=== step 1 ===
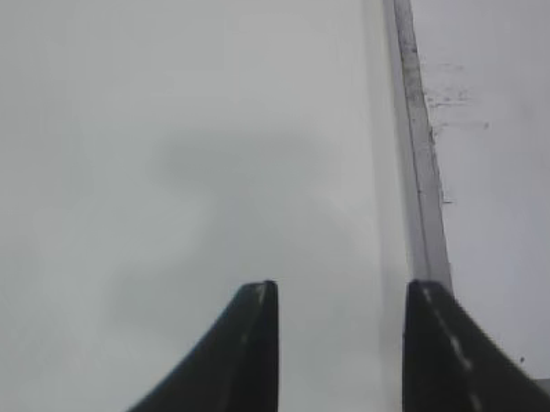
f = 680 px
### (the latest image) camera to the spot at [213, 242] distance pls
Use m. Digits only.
0.383

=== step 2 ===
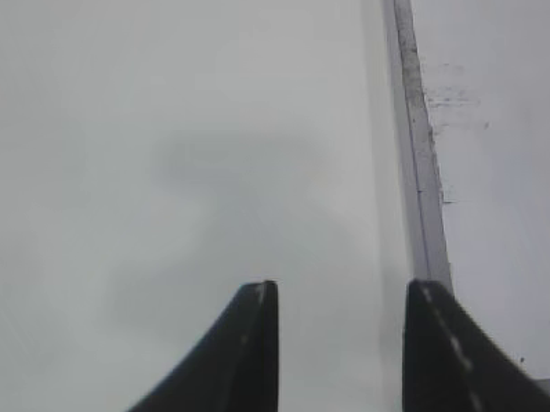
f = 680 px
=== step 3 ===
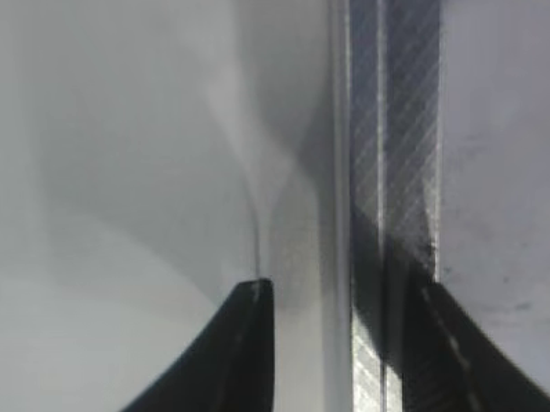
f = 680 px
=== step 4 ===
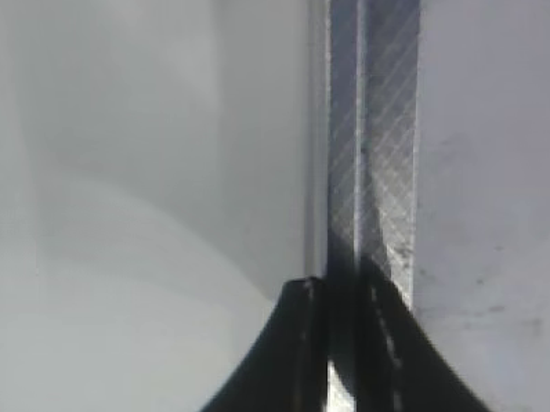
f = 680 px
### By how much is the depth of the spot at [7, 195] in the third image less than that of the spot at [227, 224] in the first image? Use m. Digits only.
0.253

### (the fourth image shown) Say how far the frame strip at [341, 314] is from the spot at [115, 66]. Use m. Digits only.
0.063

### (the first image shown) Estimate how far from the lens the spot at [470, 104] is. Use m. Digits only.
0.399

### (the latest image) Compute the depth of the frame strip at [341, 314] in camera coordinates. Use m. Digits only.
0.130

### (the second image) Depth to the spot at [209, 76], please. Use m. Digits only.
0.456

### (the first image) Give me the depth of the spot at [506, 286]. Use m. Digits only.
0.333

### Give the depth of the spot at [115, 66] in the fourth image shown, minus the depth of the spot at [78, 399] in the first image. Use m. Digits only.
-0.219

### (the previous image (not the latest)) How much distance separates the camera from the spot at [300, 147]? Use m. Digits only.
0.137

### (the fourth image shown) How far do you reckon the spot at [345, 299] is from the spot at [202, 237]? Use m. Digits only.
0.032

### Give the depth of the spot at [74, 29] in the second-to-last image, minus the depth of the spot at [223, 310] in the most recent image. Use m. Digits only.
-0.024

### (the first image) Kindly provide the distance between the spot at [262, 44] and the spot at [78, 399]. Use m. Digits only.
0.251

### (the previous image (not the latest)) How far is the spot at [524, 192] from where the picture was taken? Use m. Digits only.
0.138

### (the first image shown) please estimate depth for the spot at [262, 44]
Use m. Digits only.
0.466

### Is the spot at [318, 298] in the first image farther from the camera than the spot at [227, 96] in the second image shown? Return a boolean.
False

